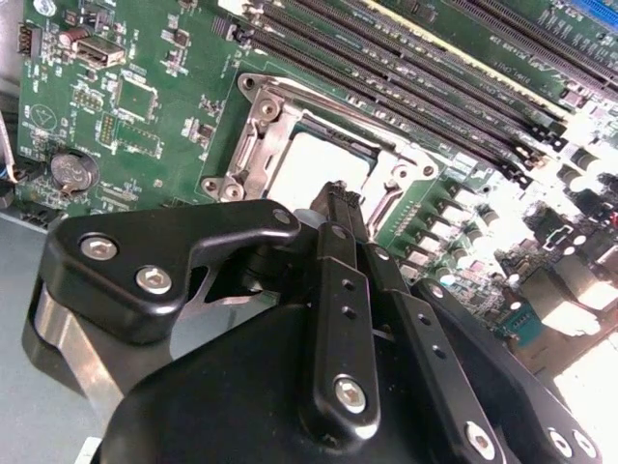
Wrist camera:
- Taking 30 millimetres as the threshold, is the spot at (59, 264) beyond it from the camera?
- yep
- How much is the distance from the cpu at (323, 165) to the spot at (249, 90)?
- about 47 millimetres
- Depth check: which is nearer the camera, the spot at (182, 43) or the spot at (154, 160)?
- the spot at (182, 43)
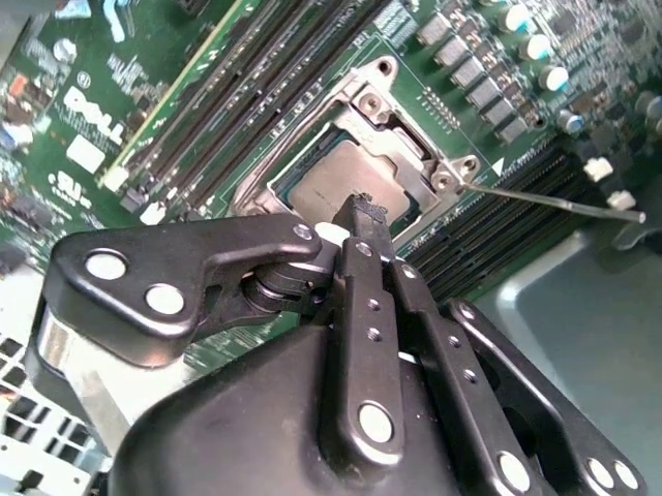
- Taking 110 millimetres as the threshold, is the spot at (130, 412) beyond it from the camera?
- nope
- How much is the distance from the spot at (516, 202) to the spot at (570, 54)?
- about 62 millimetres
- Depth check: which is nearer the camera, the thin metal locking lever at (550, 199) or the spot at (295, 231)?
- the spot at (295, 231)
